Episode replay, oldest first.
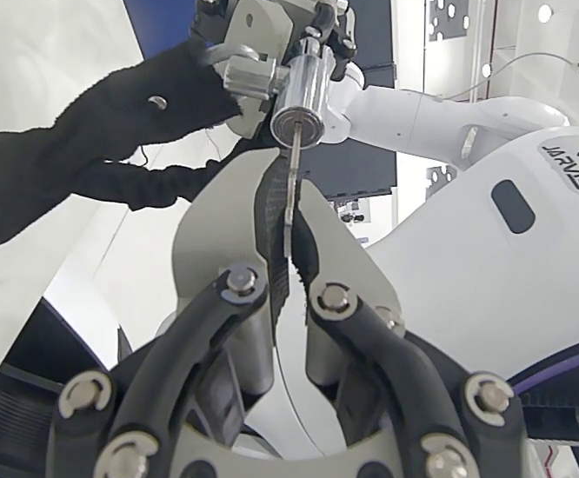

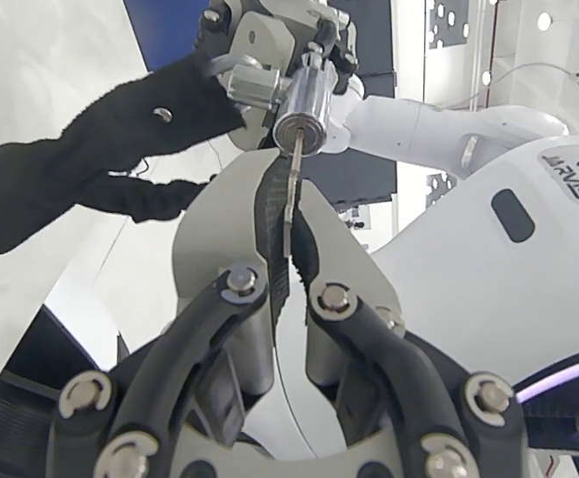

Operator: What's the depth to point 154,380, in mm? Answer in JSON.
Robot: {"result_mm": 74}
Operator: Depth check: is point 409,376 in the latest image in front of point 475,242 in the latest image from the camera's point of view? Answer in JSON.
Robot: {"result": true}
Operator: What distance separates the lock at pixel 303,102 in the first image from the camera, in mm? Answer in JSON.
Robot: {"result_mm": 133}
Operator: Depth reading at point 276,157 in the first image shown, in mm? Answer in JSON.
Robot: {"result_mm": 128}
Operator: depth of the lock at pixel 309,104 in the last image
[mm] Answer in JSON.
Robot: {"result_mm": 135}
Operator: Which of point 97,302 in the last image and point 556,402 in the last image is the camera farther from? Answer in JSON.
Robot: {"result": "point 97,302 in the last image"}
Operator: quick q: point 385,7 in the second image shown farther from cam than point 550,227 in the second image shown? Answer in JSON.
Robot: {"result": true}
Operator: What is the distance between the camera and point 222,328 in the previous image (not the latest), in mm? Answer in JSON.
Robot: {"result_mm": 85}
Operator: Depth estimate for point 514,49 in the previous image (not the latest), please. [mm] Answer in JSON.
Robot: {"result_mm": 5728}
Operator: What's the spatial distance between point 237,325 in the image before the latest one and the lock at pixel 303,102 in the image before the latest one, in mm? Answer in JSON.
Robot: {"result_mm": 79}
